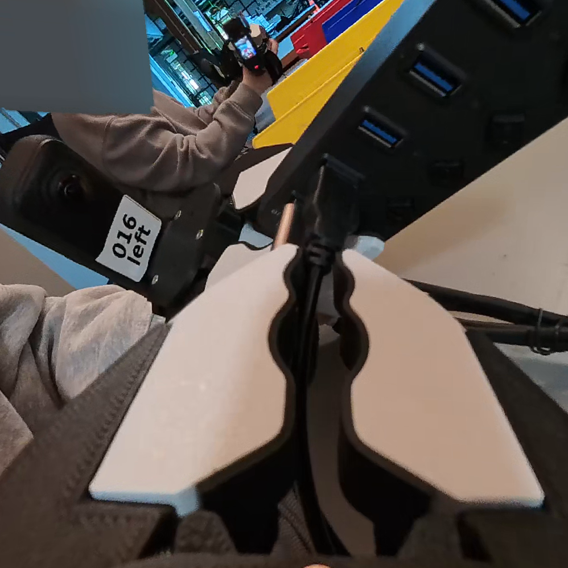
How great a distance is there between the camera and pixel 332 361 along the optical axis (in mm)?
296

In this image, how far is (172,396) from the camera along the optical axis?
82 mm

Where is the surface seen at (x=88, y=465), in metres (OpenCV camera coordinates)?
(-0.028, 0.027, 0.071)

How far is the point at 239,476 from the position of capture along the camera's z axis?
0.07m

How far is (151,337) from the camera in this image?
0.314ft

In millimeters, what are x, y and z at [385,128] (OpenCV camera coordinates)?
(29, -43, 125)

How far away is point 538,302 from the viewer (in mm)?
219

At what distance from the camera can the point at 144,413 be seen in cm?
7.9

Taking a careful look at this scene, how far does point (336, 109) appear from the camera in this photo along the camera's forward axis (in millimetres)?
131

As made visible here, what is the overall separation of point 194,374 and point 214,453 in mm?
18

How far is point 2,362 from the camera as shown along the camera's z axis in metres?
0.38

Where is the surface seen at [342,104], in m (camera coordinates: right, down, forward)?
(0.017, -0.050, 0.126)

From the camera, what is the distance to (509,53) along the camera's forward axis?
0.10m
